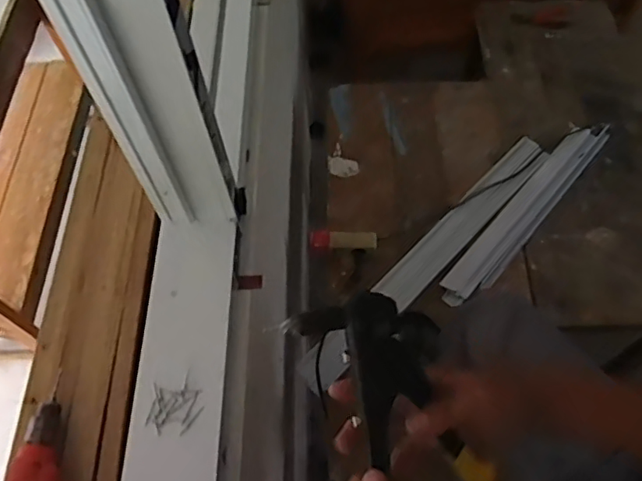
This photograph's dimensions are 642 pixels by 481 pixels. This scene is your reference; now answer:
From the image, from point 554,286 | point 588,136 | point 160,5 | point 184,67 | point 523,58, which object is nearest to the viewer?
point 160,5

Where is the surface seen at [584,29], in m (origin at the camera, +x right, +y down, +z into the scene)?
(0.815, -0.654, 1.703)

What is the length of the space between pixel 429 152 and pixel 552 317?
0.506m

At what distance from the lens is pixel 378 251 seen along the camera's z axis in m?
1.272

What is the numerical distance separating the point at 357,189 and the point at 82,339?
80.1 cm

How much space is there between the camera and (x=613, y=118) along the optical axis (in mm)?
1529

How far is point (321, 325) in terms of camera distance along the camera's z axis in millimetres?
411

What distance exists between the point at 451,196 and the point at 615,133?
1.749 ft

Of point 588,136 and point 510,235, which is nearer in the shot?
point 510,235

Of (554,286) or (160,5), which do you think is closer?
(160,5)

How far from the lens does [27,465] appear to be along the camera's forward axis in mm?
624

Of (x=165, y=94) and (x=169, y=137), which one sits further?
(x=169, y=137)

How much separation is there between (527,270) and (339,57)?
4.715 feet

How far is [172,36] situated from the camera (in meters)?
0.509

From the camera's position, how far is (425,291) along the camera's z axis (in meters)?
1.344

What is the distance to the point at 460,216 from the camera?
1332mm

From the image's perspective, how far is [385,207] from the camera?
1.367 meters

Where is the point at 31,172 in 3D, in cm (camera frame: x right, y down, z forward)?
(-88.4, -20.9, 179.6)

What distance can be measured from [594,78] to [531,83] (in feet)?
0.746

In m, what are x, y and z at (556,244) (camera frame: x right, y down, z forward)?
(0.566, 0.008, 1.327)

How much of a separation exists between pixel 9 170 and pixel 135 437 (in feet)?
4.689

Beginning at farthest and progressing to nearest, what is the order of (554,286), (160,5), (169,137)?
1. (554,286)
2. (169,137)
3. (160,5)

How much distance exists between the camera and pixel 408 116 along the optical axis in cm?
157.1
